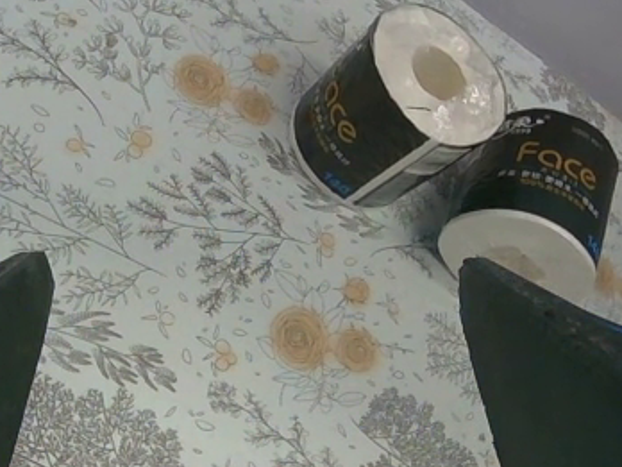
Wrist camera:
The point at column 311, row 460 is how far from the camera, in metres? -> 0.414 metres
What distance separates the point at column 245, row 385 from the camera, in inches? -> 16.1 inches
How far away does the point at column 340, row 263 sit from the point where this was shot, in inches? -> 18.5 inches
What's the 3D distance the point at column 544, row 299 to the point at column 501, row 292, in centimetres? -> 1.3 centimetres
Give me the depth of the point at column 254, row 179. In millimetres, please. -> 460 millimetres
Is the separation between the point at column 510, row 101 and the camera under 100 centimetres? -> yes
